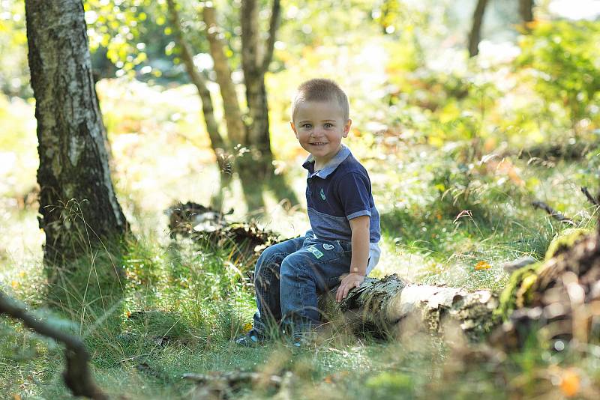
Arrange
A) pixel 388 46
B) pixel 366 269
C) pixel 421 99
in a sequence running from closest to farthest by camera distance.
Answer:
1. pixel 366 269
2. pixel 421 99
3. pixel 388 46

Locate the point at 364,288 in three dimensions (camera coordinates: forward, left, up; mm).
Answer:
(3156, -338, -464)

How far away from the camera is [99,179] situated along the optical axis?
4453 millimetres

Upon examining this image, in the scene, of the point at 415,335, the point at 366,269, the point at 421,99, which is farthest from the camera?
the point at 421,99

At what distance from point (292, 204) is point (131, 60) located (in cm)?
249

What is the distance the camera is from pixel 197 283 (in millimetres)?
3787

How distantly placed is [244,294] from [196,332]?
618 millimetres

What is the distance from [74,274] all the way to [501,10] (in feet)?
87.2

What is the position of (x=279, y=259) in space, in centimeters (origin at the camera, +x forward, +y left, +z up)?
(352, 12, -35)

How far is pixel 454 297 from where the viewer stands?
8.43ft

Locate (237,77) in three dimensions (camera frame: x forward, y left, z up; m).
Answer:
(16.17, 1.67, 3.28)

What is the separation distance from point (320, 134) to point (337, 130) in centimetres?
10

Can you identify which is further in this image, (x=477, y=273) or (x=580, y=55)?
(x=580, y=55)

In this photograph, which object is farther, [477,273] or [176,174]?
[176,174]

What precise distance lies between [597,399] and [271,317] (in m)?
1.87

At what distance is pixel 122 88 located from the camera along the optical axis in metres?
11.6

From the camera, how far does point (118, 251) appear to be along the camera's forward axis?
4441 millimetres

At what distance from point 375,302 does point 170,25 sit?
582 centimetres

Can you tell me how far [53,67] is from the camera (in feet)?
14.1

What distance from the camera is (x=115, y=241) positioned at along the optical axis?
177 inches

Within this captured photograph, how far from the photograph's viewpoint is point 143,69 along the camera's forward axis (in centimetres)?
622

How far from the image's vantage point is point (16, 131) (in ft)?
41.8

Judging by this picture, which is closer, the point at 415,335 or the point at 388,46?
the point at 415,335
